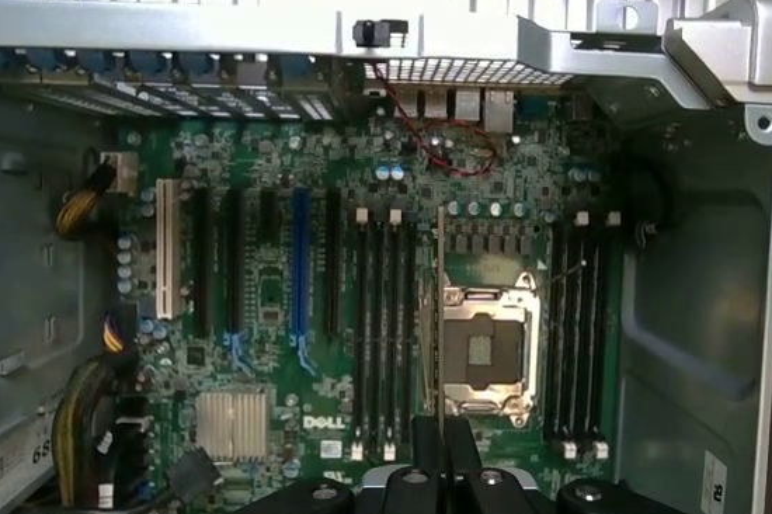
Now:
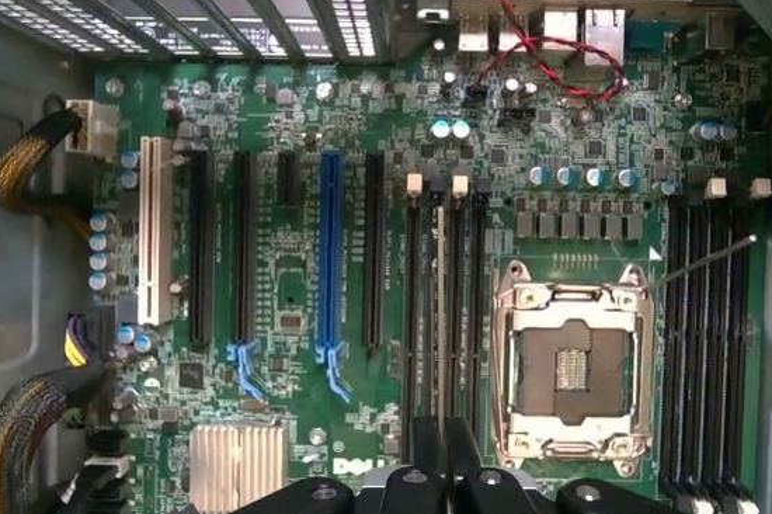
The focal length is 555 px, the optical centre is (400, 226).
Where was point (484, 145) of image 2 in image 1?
[416, 184]
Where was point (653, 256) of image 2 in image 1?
[540, 266]
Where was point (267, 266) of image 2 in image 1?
[252, 274]
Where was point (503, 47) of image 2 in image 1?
[428, 114]
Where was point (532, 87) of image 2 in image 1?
[450, 143]
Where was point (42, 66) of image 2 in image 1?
[82, 128]
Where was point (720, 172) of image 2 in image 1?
[588, 205]
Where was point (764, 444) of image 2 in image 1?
[618, 402]
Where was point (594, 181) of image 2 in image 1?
[496, 212]
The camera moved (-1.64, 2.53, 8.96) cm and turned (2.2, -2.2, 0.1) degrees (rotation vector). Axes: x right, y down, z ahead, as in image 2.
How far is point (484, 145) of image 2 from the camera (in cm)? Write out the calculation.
In image 1: (416, 184)
Lens distortion: small
Without the rotation = (416, 184) rotated by (-2.2, 2.2, -0.1) degrees = (437, 205)
Shift in y = 205 - 145 = 60 px
Pixels from centre = 205 - 226 = -21 px
Depth = (focal length * move down - pixels from centre * move ahead) / shift = (555 * 2.53 - (-21) * 8.96) / 60 = (1404.15 - (-188.16)) / 60 = 1592.31 / 60 = 26.5 cm
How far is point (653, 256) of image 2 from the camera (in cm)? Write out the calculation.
In image 1: (540, 266)
Lens distortion: small
Without the rotation = (540, 266) rotated by (-2.2, 2.2, -0.1) degrees = (564, 288)
Shift in x = 564 - 653 = -89 px
Pixels from centre = 564 - 400 = 164 px
Depth = (focal length * move right - pixels from centre * move ahead) / shift = (555 * (-1.64) - 164 * 8.96) / (-89) = (-910.2 - 1469.44) / (-89) = -2379.64 / (-89) = 26.7 cm
